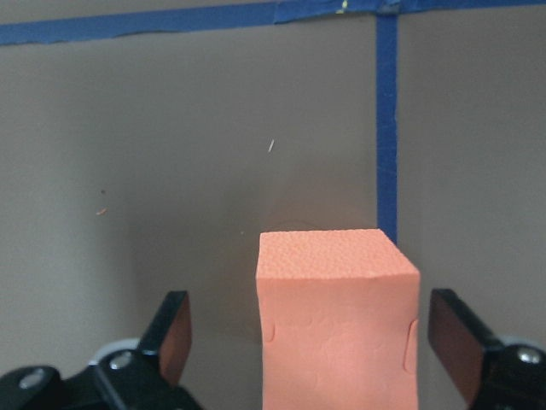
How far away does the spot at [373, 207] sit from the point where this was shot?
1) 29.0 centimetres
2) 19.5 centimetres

2

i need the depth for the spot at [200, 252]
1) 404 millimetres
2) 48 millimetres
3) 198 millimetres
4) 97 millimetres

3

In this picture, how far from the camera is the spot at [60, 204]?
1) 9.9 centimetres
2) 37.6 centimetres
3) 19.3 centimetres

3

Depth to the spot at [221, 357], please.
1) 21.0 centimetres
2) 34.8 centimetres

1

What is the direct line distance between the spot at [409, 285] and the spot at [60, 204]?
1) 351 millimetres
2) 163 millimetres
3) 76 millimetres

2

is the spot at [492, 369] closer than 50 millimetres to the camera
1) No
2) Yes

1

